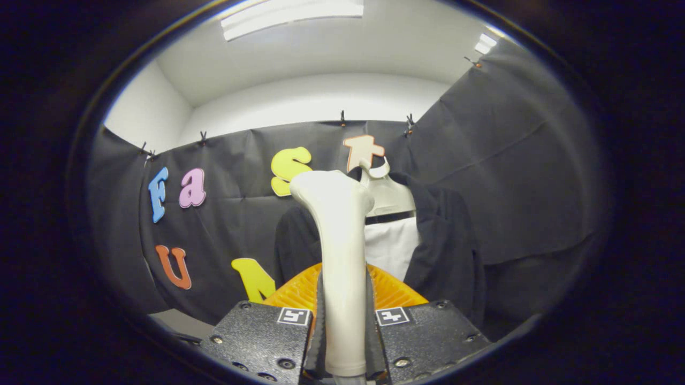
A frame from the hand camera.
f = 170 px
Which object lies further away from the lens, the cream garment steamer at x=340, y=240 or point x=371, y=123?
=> point x=371, y=123
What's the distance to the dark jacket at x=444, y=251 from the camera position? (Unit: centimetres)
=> 23.8 cm
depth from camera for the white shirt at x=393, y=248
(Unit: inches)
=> 10.5 in
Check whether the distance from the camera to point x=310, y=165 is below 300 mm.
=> no
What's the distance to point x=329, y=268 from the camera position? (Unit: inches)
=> 4.3 in
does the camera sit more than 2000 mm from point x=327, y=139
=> no
